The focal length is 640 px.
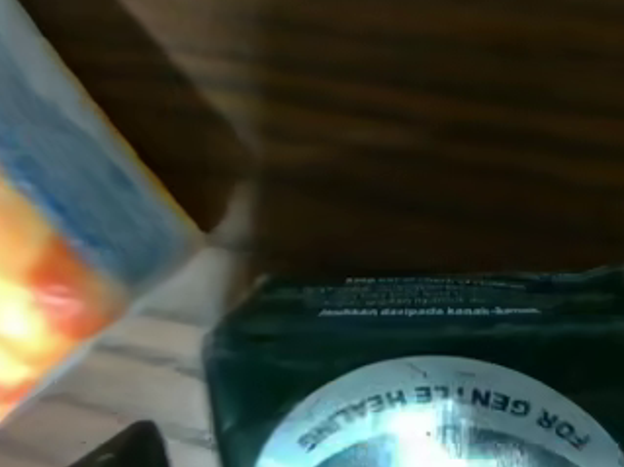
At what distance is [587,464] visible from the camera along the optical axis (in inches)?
2.80

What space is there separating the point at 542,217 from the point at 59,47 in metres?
0.08

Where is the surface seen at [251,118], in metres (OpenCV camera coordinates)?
(-0.009, -0.018, 0.104)

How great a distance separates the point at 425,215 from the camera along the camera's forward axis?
101mm

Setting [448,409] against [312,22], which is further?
[312,22]

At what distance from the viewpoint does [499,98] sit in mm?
93

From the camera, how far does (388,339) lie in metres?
0.07

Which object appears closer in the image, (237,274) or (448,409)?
(448,409)

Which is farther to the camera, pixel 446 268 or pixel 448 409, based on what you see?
pixel 446 268

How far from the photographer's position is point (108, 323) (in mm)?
92

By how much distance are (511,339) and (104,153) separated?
6.5cm

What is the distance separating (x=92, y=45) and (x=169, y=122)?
0.02m

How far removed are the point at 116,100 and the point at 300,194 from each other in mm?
33

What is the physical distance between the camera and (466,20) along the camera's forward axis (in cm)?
9.2

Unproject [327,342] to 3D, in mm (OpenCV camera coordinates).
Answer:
(2, 13, 77)

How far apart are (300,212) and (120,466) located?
45mm

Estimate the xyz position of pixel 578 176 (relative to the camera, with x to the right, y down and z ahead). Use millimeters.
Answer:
(41, -9, 93)

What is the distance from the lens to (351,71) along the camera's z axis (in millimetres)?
98

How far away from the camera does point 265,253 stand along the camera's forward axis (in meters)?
0.11

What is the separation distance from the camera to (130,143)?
0.11 meters

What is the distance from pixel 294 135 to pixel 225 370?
0.132 ft
